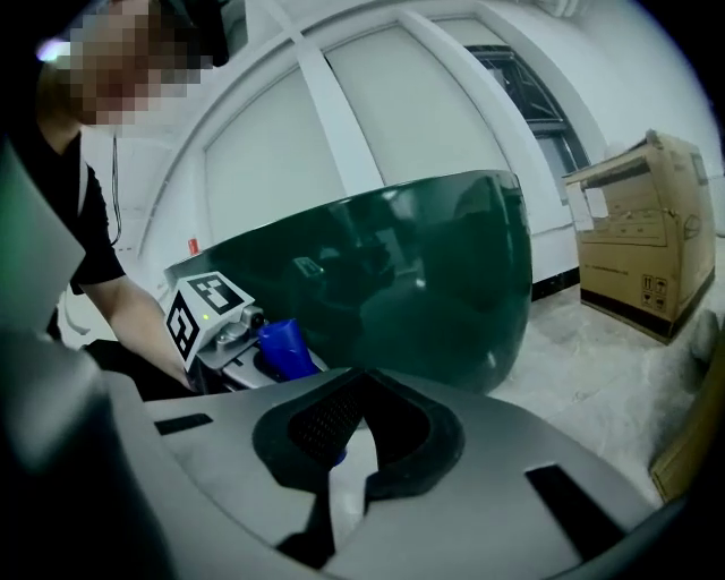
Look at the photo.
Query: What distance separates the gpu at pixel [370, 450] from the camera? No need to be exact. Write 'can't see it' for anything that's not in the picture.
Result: can't see it
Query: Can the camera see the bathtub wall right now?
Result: yes
